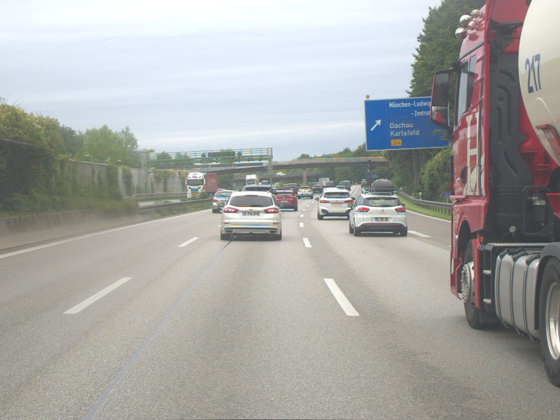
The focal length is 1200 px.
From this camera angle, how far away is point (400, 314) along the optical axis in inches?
581

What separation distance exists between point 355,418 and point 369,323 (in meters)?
5.79

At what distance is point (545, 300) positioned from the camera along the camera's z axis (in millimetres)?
9758

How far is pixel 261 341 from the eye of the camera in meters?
12.0

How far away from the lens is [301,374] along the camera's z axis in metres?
9.97

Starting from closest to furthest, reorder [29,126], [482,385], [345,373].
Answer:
[482,385]
[345,373]
[29,126]

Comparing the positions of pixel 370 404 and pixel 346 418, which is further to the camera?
pixel 370 404

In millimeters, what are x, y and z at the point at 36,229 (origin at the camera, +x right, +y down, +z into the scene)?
(-6642, 535, 32557)

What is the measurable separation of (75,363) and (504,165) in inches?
173

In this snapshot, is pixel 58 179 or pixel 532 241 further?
pixel 58 179

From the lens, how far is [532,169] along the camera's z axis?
37.4 feet

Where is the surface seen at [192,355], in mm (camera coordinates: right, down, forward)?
(-808, 1336, 11044)

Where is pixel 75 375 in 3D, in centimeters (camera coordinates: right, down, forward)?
(-166, 134, 972)

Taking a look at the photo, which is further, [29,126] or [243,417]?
[29,126]

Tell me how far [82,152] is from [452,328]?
32.6 meters

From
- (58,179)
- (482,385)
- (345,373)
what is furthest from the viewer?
(58,179)

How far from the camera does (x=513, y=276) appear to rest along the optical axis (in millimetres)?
11322

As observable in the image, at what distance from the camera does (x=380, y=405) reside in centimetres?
851

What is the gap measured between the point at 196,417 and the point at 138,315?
6395 mm

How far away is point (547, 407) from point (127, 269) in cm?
1485

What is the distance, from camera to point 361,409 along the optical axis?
846 centimetres

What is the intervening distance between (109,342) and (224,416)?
3924 mm

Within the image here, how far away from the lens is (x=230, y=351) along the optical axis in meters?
11.3
